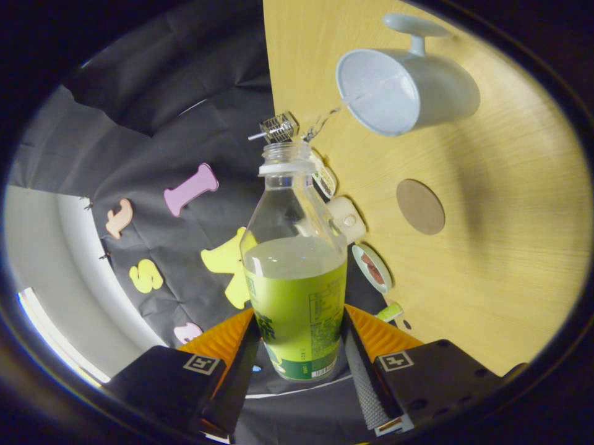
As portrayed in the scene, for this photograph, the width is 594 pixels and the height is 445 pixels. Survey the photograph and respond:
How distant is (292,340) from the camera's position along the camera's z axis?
3.67 inches

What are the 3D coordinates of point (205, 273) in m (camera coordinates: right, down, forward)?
(-0.422, 0.267, 0.822)

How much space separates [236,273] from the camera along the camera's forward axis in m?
0.822

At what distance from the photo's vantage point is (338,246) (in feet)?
0.318

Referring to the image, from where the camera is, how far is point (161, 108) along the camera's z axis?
591 mm

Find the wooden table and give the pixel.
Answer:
[494, 259]

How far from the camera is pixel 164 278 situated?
82.6cm

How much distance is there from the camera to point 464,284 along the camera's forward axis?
0.760 feet

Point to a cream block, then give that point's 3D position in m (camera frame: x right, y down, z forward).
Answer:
(348, 217), at (0.128, -0.014, 0.483)

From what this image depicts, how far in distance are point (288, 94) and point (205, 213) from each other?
24.96 inches

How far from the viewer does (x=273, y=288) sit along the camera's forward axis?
0.291ft

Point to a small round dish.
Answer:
(371, 267)

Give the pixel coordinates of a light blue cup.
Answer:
(404,89)

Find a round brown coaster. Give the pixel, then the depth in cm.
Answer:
[420, 206], 28.6 cm

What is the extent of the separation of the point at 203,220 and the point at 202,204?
84 mm

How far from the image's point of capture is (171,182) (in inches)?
31.46

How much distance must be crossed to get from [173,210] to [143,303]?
713mm

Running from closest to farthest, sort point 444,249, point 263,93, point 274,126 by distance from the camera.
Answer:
1. point 444,249
2. point 274,126
3. point 263,93

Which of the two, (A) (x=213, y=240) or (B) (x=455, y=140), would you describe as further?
(A) (x=213, y=240)

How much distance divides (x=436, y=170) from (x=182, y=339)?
4.601ft

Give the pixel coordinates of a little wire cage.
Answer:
[277, 128]

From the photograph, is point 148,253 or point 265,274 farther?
point 148,253

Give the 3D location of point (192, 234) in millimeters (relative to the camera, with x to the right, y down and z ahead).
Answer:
(-472, 60, 815)
